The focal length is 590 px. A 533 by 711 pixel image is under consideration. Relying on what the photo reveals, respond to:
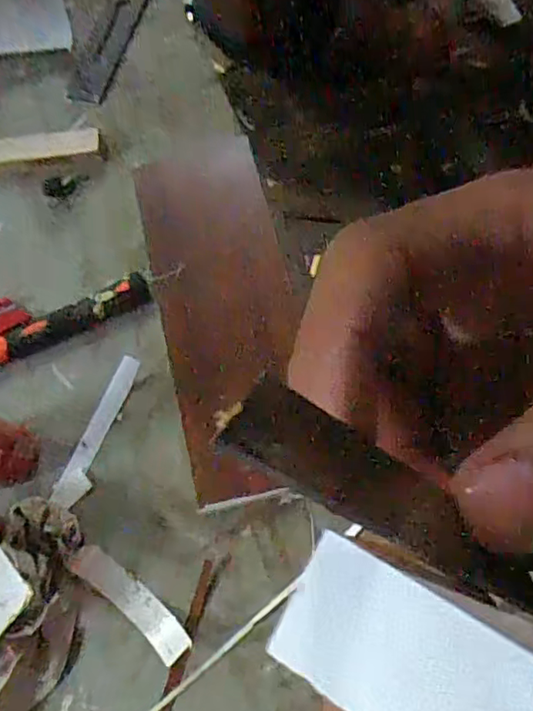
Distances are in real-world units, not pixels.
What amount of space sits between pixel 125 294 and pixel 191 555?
0.24 meters

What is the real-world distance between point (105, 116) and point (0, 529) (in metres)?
0.42

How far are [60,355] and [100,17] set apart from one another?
1.265ft

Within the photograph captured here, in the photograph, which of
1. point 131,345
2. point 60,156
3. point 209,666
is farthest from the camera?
point 60,156

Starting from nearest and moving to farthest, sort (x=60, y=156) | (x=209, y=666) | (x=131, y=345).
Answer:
(x=209, y=666), (x=131, y=345), (x=60, y=156)

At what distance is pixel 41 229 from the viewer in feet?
2.00

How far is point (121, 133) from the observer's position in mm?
628

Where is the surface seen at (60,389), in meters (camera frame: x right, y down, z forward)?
(-0.187, 0.031, 0.547)

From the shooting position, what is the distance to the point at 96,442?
0.53m

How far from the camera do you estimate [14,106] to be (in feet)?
2.05

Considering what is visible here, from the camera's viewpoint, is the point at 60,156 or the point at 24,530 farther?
the point at 60,156

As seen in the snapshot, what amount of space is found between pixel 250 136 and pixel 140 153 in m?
0.11

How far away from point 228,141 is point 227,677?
19.37 inches

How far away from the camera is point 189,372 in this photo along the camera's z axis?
53.4 cm

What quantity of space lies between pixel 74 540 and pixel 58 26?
542 mm

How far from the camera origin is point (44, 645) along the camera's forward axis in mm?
461

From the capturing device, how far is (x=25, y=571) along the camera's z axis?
1.450 feet

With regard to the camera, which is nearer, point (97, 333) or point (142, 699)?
point (142, 699)

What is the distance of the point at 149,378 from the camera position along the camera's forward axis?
21.31 inches

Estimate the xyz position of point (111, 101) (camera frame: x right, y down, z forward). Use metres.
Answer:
(-0.166, -0.271, 0.658)

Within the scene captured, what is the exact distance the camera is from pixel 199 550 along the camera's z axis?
48.3 centimetres

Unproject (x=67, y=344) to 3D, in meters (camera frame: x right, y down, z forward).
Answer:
(-0.181, -0.010, 0.550)

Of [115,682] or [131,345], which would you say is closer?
[115,682]
